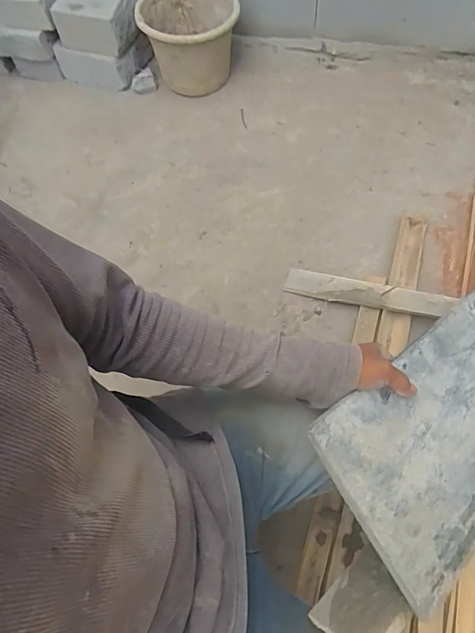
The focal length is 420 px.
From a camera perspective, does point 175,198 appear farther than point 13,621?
Yes

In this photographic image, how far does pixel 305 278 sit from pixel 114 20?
2.894 feet

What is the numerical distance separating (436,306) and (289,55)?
971 millimetres

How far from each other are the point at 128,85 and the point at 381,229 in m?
0.90

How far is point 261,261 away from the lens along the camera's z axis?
41.06 inches

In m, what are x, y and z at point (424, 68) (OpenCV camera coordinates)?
(0.560, -0.736, 1.291)

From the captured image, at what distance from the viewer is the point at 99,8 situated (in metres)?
1.24

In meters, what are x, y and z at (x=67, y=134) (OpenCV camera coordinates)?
(-0.507, -0.542, 1.336)

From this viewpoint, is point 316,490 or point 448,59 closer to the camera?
point 316,490

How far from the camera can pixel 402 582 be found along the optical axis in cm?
42.0

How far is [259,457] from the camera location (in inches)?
20.78

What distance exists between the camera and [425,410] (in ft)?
1.69

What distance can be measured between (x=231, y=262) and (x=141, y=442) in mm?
683

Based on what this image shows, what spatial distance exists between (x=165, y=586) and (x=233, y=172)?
103.2 cm

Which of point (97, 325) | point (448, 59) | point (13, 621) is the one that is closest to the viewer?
point (13, 621)

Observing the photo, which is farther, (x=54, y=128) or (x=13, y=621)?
(x=54, y=128)

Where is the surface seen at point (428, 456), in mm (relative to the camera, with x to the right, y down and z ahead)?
(231, 170, 491)

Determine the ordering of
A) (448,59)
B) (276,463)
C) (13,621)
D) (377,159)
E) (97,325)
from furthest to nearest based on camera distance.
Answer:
(448,59) > (377,159) > (276,463) > (97,325) > (13,621)

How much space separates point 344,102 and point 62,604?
1.36m

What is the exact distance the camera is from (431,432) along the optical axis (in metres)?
0.51

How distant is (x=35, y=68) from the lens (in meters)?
1.42

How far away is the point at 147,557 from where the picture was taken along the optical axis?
0.35 metres

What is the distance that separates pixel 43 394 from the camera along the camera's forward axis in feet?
0.88
